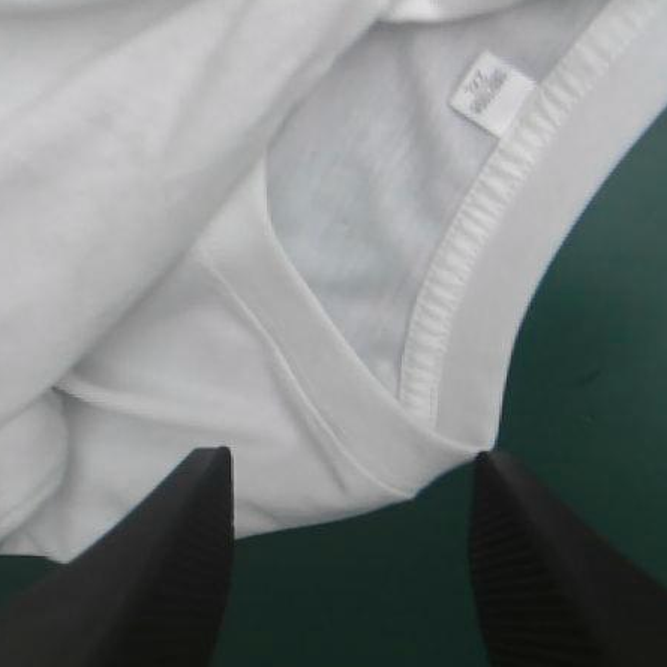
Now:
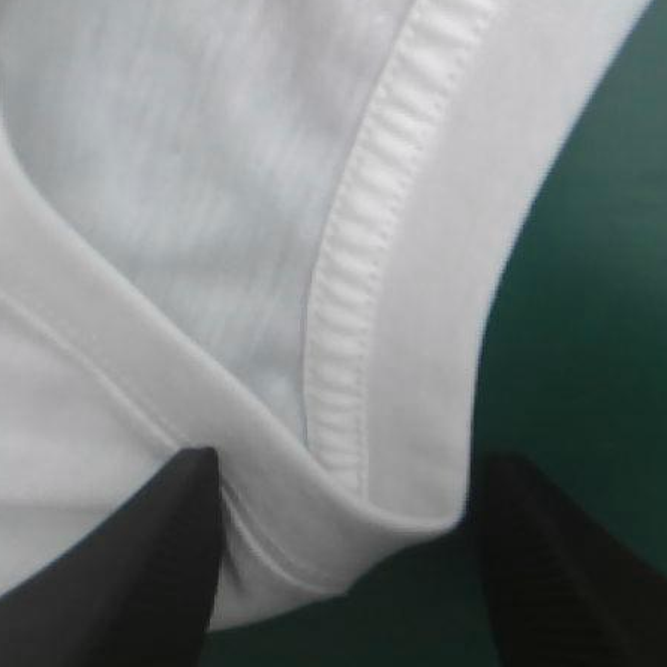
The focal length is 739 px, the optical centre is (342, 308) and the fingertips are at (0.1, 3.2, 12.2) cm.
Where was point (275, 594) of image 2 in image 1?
[370, 496]
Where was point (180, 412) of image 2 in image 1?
[318, 377]
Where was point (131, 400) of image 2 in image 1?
[289, 367]
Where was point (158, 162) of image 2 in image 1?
[333, 228]
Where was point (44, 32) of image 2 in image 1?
[285, 153]
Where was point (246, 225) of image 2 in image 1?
[381, 267]
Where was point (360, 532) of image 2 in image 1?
[428, 459]
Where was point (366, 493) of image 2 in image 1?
[434, 435]
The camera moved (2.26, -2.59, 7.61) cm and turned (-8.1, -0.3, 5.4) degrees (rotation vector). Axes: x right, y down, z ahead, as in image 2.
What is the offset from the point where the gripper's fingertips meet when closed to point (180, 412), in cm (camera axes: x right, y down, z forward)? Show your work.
Match in image 1: (318, 377)
Lens distortion: small
Without the rotation = (318, 377) rotated by (8.1, 0.3, -5.4) degrees = (324, 274)
Shift in x = 324 - 180 = 144 px
Pixels from centre = 324 - 342 = -18 px
Depth = (focal length · move right - pixels from centre · move ahead) / shift = (739 · 2.26 - (-18) · 7.61) / 144 = (1670.14 - (-136.98)) / 144 = 1807.12 / 144 = 12.5 cm
Right of the camera = (x - centre x) · depth / focal length = (180 - 342) · 12.5 / 739 = -2.7 cm
Down from the camera = (y - centre y) · depth / focal length = (412 - 308) · 12.5 / 739 = 1.8 cm
Offset = (right, down, depth) - fingertips = (-2.7, 1.8, 12.5) - (0.1, 3.2, 12.2) = (-2.8, -1.4, 0.3) cm
Would closing now pinch that exact spot? maybe
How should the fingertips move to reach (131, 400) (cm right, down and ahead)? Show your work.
Match in image 1: (289, 367)
Lens distortion: small
Without the rotation = (289, 367) rotated by (8.1, 0.3, -5.4) degrees = (294, 267)
Shift in x = 294 - 131 = 163 px
Pixels from centre = 294 - 342 = -48 px
Depth = (focal length · move right - pixels from centre · move ahead) / shift = (739 · 2.26 - (-48) · 7.61) / 163 = (1670.14 - (-365.28)) / 163 = 2035.42 / 163 = 12.5 cm
Right of the camera = (x - centre x) · depth / focal length = (131 - 342) · 12.5 / 739 = -3.6 cm
Down from the camera = (y - centre y) · depth / focal length = (400 - 308) · 12.5 / 739 = 1.6 cm
Offset = (right, down, depth) - fingertips = (-3.6, 1.6, 12.5) - (0.1, 3.2, 12.2) = (-3.7, -1.6, 0.3) cm
Would closing now pinch that exact spot? maybe
